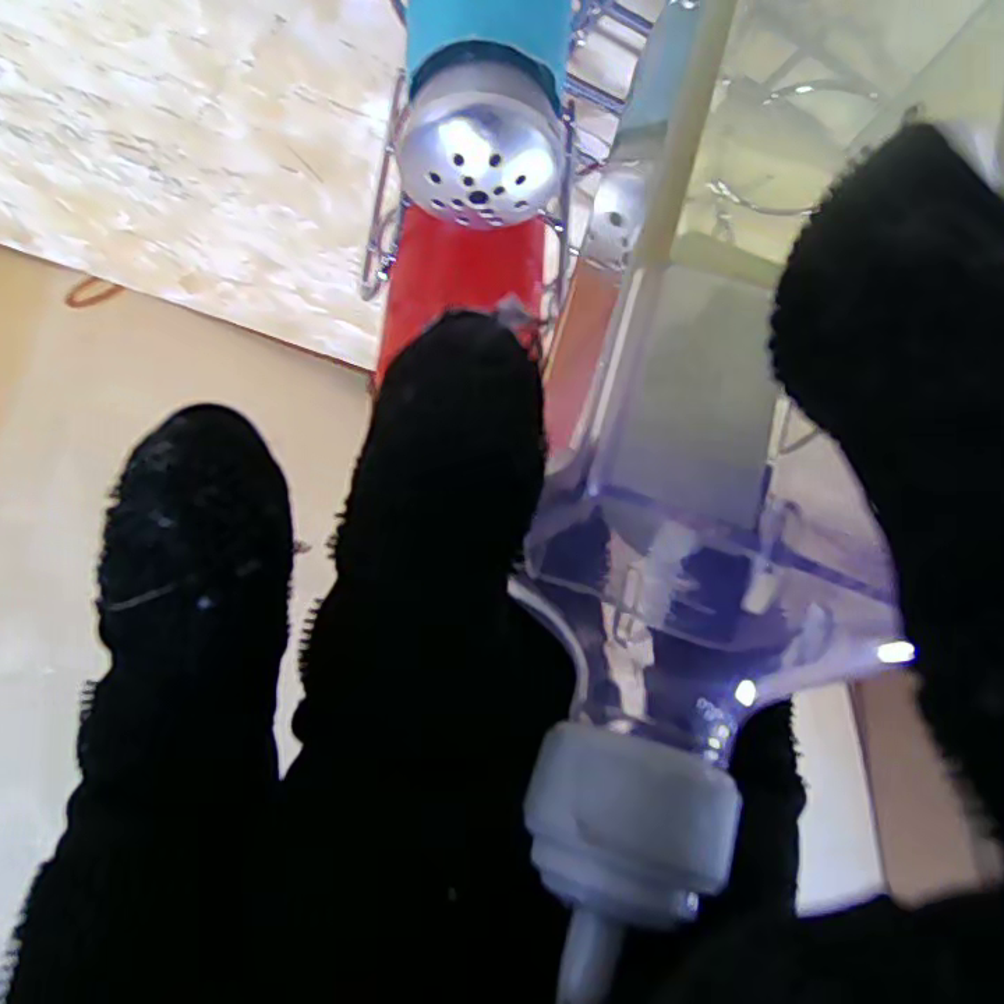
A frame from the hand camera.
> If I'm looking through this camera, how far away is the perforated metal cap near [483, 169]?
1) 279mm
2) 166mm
2)
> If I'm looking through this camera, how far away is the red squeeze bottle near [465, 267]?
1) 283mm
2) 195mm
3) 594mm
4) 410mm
2)
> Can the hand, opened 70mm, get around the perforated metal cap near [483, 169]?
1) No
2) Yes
2)
